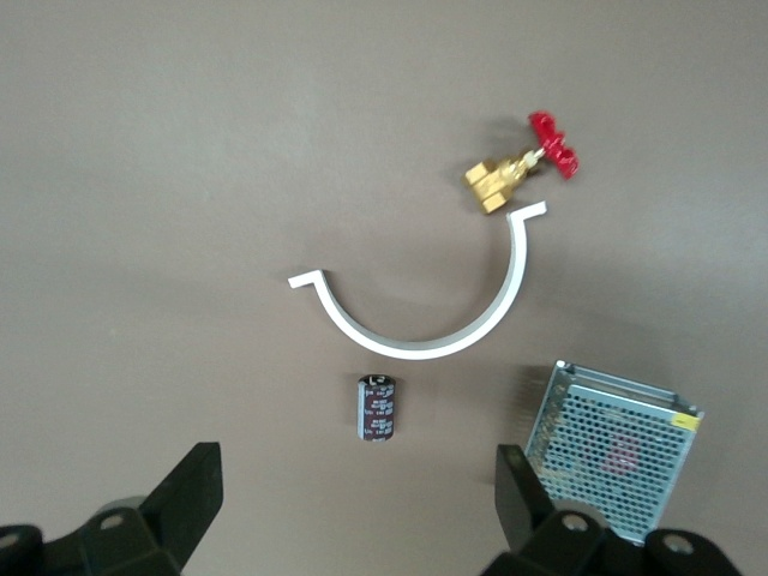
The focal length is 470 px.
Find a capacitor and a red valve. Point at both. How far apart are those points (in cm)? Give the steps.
Capacitor: at (375, 387), depth ≈ 36.3 cm
Red valve: at (558, 153), depth ≈ 31.1 cm
Difference across the image ≈ 20.9 cm
Depth difference = 36.3 - 31.1 = 5.2 cm
Total distance = √(difference across the image² + depth difference²) = √(20.9² + 5.2²) = 21.5 cm
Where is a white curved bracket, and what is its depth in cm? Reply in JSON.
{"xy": [433, 348], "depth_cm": 36.0}
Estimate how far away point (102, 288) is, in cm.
38.9
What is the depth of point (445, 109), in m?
0.349
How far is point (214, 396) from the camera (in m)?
0.400
